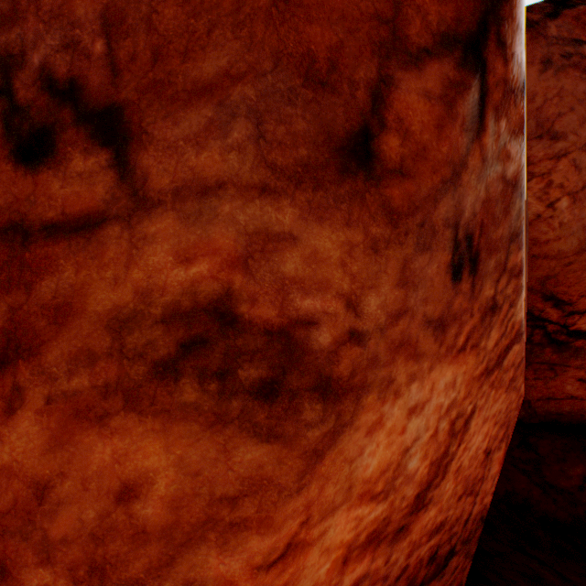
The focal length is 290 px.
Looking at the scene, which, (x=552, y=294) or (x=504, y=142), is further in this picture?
(x=552, y=294)

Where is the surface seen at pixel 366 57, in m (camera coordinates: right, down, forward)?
(0.33, -1.05, 1.31)

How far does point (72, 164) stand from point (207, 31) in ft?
2.55

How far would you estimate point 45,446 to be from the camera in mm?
1318

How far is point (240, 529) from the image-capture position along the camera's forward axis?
144 cm

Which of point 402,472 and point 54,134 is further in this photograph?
point 402,472

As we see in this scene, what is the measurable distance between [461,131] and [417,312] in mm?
1008

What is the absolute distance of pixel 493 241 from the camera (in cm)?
211

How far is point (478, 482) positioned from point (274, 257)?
3.99m

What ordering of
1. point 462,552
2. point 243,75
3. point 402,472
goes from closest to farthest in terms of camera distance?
1. point 243,75
2. point 402,472
3. point 462,552

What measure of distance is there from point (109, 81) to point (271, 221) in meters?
0.87

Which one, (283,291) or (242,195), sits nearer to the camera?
(242,195)

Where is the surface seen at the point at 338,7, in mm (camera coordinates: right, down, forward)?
(192, -1207, 1240)

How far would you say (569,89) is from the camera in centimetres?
636

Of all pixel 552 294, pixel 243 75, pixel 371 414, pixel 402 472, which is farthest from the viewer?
pixel 552 294

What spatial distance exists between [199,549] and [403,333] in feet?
4.94

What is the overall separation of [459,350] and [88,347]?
2.39 meters

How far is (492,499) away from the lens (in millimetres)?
6586

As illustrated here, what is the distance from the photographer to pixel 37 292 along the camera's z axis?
1.28 meters

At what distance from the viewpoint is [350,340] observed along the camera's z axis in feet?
4.89

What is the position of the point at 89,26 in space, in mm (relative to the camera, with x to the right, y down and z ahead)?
(-837, -1096, 1203)

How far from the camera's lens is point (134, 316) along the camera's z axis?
4.12 feet

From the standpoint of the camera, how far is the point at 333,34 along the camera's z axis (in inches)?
49.2
